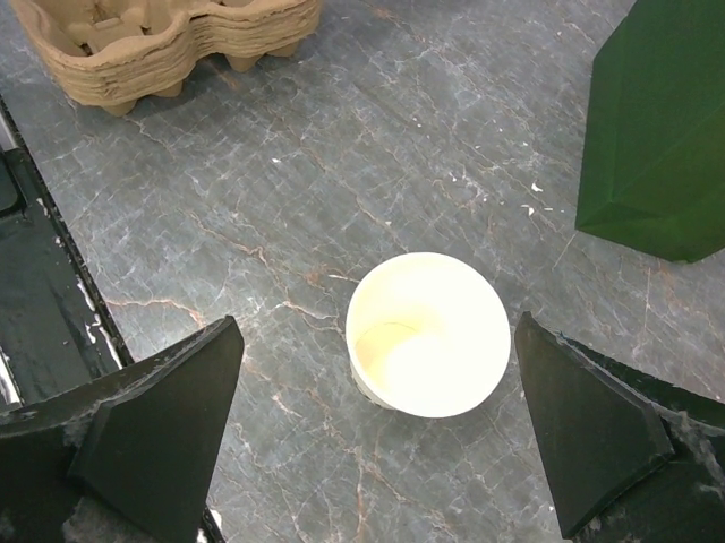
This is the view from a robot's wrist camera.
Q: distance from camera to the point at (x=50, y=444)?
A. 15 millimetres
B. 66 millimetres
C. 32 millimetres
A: B
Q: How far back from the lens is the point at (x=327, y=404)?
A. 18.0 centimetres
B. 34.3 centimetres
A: B
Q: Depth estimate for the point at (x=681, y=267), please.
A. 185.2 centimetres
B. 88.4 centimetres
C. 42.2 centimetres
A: C
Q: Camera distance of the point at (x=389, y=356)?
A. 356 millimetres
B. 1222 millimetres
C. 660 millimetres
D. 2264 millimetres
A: A
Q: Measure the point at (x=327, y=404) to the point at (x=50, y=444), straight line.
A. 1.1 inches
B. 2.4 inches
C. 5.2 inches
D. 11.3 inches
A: D
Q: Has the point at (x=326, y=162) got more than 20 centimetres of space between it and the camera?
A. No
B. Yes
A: B
